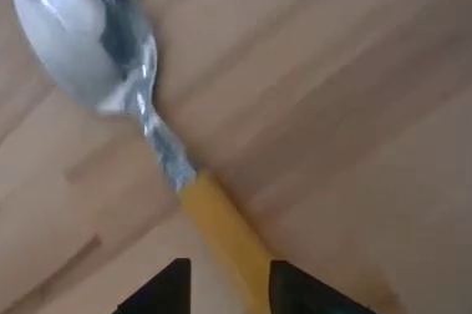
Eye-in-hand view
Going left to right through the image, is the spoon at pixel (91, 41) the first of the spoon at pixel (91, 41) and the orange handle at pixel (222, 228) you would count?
Yes.
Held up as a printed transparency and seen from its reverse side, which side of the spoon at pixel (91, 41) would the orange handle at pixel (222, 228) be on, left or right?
Left.
